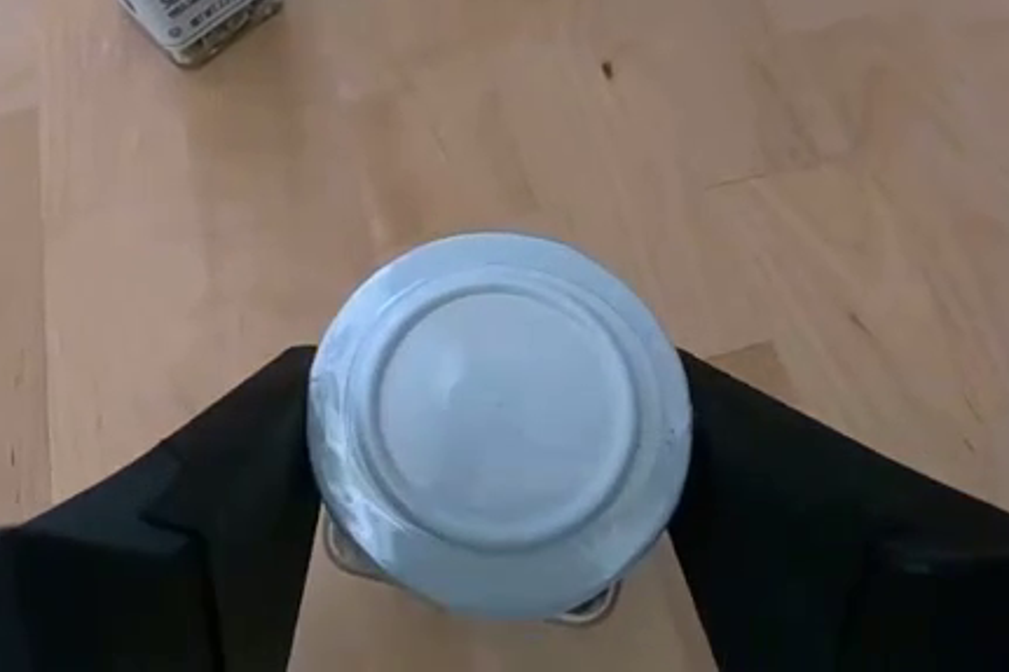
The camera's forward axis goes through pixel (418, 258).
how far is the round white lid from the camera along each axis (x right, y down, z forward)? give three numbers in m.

0.009, 0.018, 0.085

